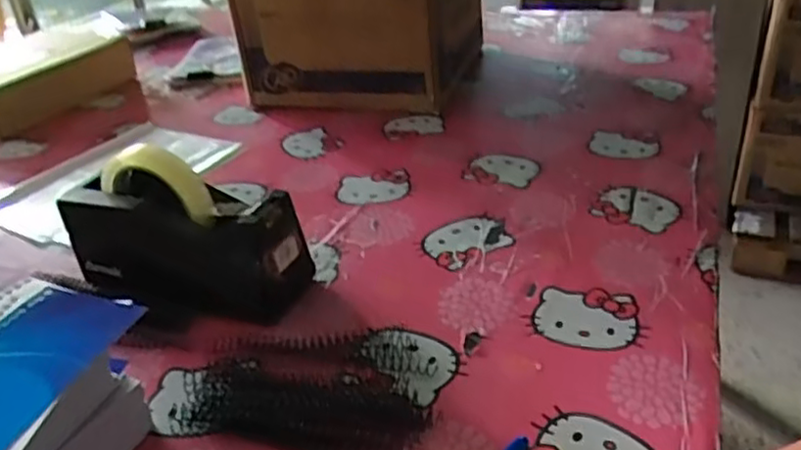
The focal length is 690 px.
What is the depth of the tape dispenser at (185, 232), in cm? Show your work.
Edge pixels: (59, 197), (309, 285)
Real size ~ 22.2 cm
Apparent size = sqrt((309 - 59)**2 + (285 - 197)**2) = 265 px
Distance = focal length * real size / apparent size = 690 * 22.2 / 265 = 57.8 cm
